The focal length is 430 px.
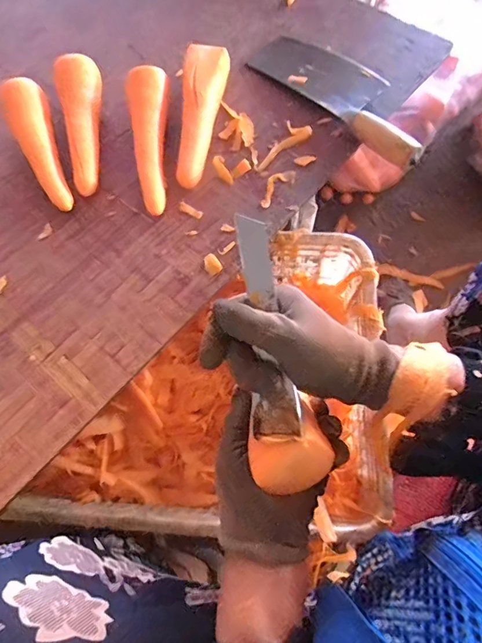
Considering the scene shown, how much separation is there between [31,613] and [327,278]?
0.507 meters

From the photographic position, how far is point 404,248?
88.0 cm

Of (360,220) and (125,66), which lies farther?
(360,220)

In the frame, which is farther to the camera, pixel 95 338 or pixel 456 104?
pixel 456 104

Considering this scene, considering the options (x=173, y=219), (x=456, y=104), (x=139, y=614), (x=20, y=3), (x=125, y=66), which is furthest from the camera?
(x=456, y=104)

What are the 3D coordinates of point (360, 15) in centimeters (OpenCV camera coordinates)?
(16.5, -42.2, 58.9)

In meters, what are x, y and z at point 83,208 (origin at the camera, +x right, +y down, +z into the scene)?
(-0.184, -0.132, 0.498)

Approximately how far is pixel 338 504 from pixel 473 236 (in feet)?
2.096

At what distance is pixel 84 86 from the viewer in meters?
0.509

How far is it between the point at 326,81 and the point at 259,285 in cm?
36.0

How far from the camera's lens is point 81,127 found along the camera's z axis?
1.639 ft

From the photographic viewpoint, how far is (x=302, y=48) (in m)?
0.567

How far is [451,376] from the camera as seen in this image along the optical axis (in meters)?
0.309

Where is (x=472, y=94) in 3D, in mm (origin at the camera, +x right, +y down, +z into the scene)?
(474, -465, 875)

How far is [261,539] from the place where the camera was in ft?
1.041

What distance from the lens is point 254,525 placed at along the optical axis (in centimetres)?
32.1

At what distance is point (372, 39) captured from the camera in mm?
566

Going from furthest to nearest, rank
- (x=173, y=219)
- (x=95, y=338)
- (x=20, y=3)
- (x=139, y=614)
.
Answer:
(x=20, y=3), (x=173, y=219), (x=95, y=338), (x=139, y=614)

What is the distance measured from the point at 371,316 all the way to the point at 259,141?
250 mm

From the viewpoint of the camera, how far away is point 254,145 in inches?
20.22

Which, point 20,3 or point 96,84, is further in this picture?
point 20,3

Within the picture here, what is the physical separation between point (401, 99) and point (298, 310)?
0.378 metres

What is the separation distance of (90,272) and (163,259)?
0.261 feet
